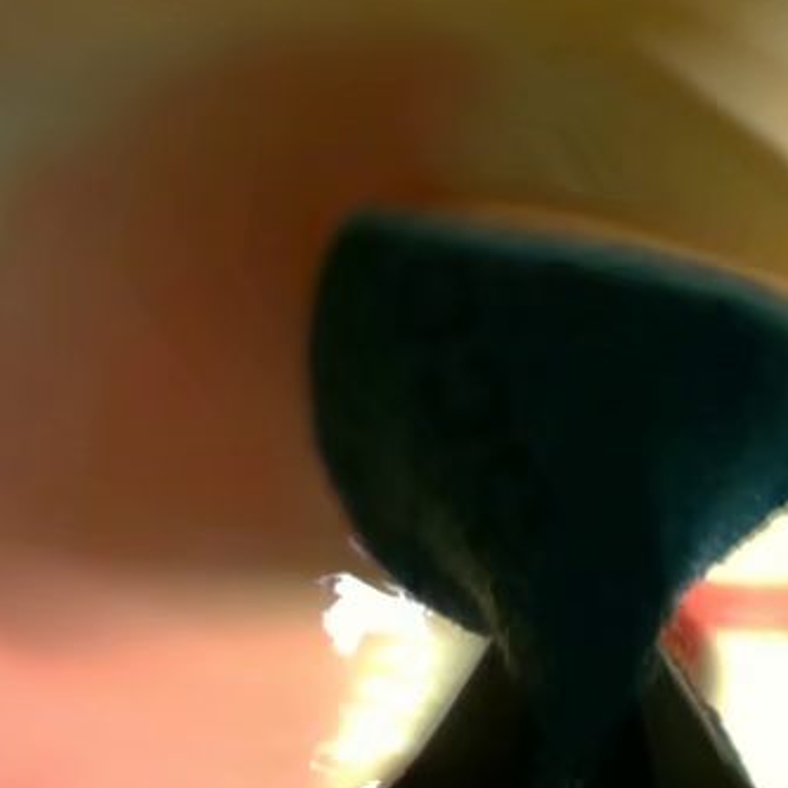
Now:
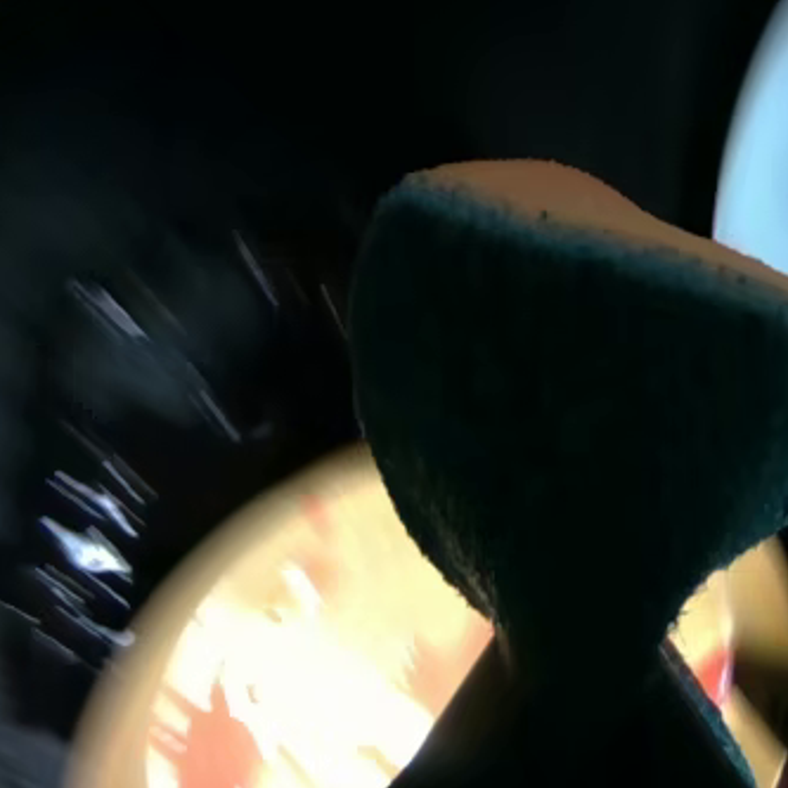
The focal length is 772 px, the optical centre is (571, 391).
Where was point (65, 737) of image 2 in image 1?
out of view
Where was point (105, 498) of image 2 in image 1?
out of view
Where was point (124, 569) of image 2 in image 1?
out of view
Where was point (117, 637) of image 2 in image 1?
out of view
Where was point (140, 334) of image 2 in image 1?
out of view
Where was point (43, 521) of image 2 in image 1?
out of view
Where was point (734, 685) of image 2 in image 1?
out of view
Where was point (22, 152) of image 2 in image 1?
out of view
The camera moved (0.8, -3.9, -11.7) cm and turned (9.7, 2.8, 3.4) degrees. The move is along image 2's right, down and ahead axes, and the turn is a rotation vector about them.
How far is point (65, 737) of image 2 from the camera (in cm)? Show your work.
Match in image 1: out of view, so can't triangulate
Depth ≈ 17.2 cm
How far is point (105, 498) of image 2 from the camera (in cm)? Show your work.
Match in image 1: out of view, so can't triangulate
Depth ≈ 16.5 cm
